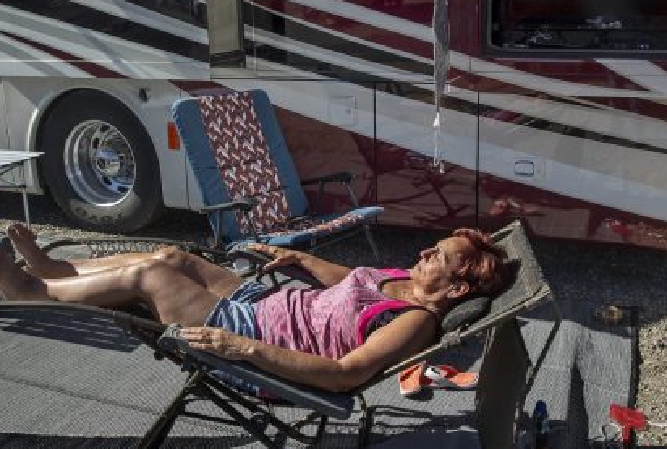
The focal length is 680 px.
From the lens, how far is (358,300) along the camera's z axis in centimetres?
210

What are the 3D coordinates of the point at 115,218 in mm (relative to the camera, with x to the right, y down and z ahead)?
(-1338, -65, 4417)

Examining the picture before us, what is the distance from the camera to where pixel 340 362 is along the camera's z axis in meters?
1.90

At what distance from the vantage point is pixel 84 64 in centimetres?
410

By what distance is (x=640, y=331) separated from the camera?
303 centimetres

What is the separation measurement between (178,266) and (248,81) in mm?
1677

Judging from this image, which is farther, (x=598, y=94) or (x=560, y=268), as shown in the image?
(x=560, y=268)

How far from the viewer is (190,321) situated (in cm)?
235

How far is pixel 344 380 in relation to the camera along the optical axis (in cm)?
189

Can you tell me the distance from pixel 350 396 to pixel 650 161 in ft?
6.61

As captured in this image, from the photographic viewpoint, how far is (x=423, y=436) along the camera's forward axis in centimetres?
246

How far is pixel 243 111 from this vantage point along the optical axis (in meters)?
3.55

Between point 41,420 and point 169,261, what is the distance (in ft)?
2.60

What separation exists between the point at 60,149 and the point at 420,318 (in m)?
3.25

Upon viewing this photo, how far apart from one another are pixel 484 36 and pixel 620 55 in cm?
63

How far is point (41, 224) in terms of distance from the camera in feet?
15.7

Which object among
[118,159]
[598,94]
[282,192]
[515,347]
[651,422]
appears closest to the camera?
[515,347]

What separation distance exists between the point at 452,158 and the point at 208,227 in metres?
1.81

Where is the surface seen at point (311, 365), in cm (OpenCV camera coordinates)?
(-5, 36, 188)

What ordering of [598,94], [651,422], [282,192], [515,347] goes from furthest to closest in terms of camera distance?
[282,192]
[598,94]
[651,422]
[515,347]

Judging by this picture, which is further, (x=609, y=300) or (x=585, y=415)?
(x=609, y=300)

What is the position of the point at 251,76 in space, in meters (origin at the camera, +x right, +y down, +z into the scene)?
(-0.45, -0.84, 3.78)
